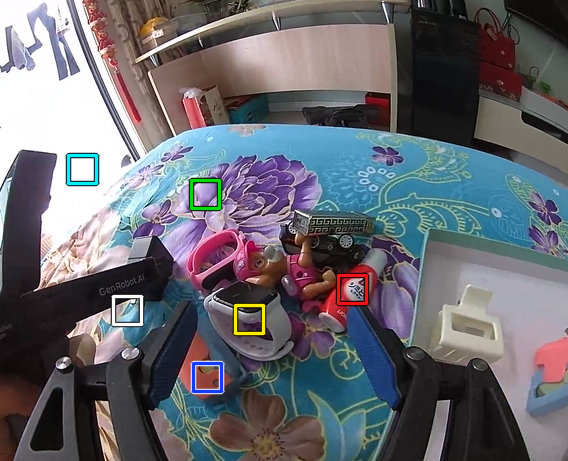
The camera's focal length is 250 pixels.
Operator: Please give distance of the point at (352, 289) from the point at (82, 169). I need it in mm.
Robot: It comes to 1920mm.
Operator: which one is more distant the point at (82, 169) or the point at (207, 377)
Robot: The point at (82, 169), by depth.
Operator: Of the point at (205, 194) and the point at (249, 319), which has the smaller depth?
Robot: The point at (249, 319), I think.
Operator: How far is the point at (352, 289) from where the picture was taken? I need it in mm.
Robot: It's about 167mm away.
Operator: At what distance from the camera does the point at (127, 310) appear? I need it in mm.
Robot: The depth is 197mm.
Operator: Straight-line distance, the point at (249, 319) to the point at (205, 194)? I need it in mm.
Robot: About 215mm.
